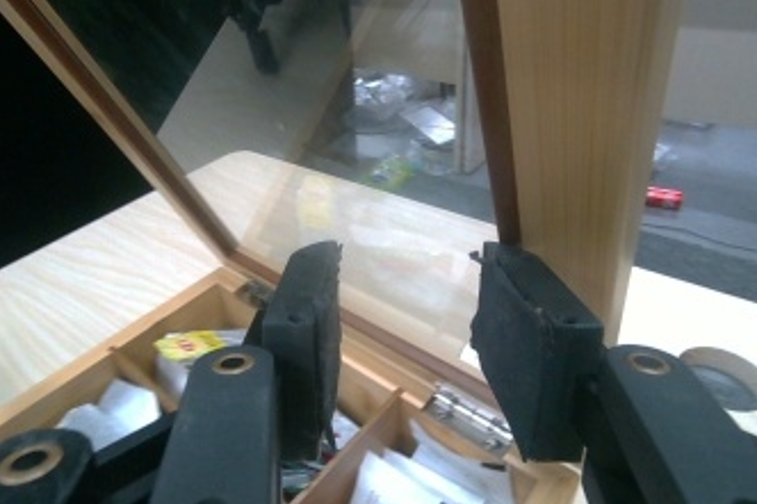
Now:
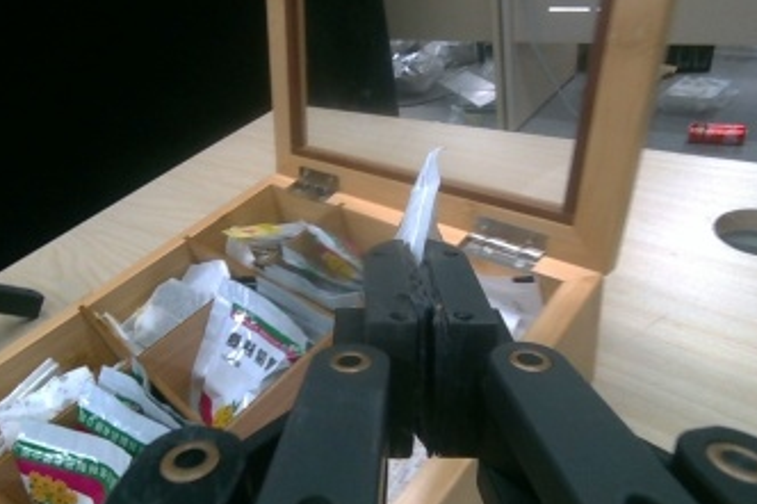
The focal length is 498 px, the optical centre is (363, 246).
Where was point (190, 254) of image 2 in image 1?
[115, 367]
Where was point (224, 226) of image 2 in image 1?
[158, 335]
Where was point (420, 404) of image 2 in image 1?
on the gripper
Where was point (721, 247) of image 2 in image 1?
hidden
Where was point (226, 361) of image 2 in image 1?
out of view
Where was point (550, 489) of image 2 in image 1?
on the gripper
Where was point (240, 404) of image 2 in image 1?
out of view
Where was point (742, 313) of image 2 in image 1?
hidden
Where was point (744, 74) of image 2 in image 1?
[682, 140]
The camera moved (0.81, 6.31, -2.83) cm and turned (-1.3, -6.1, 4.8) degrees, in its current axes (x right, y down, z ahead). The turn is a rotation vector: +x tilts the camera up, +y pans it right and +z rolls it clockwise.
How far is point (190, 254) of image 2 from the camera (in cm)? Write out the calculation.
Same point in image 1: (115, 367)
Lens distortion: small
Corrected for the turn = (115, 367) rotated by (1.3, 6.1, -4.8) degrees = (189, 367)
Disparity in y = 367 - 254 = 113 px
Pixels from centre = 367 - 246 = 121 px
Depth = (focal length * move down - pixels from centre * move ahead) / disparity = (498 * 6.31 - 121 * (-2.83)) / 113 = (3142.38 - (-342.43)) / 113 = 3484.81 / 113 = 30.8 cm
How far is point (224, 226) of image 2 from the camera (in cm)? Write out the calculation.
Same point in image 1: (158, 335)
Lens distortion: small
Corrected for the turn = (158, 335) rotated by (1.3, 6.1, -4.8) degrees = (225, 334)
Disparity in y = 334 - 226 = 108 px
Pixels from centre = 334 - 246 = 88 px
Depth = (focal length * move down - pixels from centre * move ahead) / disparity = (498 * 6.31 - 88 * (-2.83)) / 108 = (3142.38 - (-249.04)) / 108 = 3391.42 / 108 = 31.4 cm
